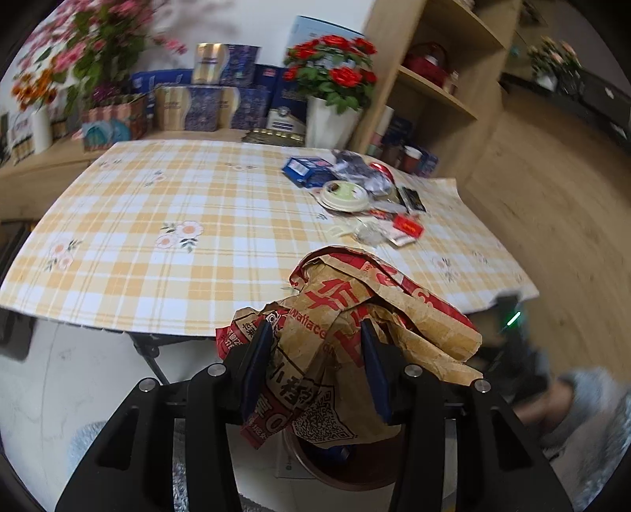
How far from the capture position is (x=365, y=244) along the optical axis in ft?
1.26

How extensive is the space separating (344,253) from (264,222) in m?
0.23

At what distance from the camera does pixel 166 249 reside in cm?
26.3

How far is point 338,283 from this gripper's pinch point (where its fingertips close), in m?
0.03

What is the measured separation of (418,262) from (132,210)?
481 millimetres

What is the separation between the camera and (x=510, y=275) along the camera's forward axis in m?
0.50

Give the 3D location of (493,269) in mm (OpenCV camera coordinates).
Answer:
(453, 19, 489)

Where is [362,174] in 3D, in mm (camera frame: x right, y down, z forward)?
(101, -182, 476)

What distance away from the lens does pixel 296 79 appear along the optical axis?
1.895 feet

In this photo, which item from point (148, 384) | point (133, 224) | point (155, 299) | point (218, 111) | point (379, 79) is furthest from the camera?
point (218, 111)

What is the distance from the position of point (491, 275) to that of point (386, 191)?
325 millimetres

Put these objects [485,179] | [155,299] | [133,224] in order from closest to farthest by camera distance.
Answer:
[155,299] < [133,224] < [485,179]

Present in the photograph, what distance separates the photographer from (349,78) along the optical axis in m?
0.49

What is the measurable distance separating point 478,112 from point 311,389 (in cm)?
106.0

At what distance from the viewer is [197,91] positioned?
0.58 m

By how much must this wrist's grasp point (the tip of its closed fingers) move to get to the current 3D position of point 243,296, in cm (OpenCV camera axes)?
(-7.5, 0.3, 12.2)

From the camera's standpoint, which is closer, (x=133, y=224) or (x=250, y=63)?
(x=133, y=224)

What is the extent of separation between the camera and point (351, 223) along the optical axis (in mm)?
421

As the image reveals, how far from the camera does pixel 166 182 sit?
36.7cm

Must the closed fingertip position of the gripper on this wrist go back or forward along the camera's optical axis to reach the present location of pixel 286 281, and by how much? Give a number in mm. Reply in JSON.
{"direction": "forward", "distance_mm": 155}

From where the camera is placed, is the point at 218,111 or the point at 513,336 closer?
the point at 513,336

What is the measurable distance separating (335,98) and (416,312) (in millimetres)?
633

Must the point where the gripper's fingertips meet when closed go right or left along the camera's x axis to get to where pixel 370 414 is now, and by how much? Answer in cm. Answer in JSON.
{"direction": "right", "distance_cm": 3.0}

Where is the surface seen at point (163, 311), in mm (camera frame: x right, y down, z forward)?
(-151, 50, 207)

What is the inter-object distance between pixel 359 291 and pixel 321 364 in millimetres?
45

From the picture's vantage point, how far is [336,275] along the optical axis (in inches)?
5.64

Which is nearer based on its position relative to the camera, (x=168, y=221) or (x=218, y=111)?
(x=168, y=221)
